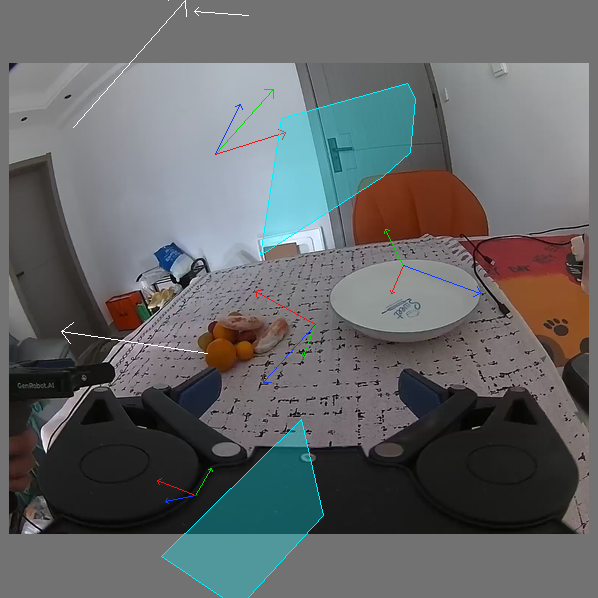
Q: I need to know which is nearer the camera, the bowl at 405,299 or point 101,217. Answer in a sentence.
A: The bowl at 405,299 is closer to the camera.
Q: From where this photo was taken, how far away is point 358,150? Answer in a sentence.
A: Its depth is about 5.2 ft.
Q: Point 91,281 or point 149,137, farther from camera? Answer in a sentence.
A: Point 91,281 is further.
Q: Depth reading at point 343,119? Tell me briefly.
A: Somewhere near 4.9 ft.
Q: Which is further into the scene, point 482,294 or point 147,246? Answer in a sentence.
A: Point 147,246 is the more distant one.
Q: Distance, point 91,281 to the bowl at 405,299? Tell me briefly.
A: Roughly 9.8 ft in a straight line.
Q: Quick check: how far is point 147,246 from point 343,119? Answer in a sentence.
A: It's about 6.0 ft.
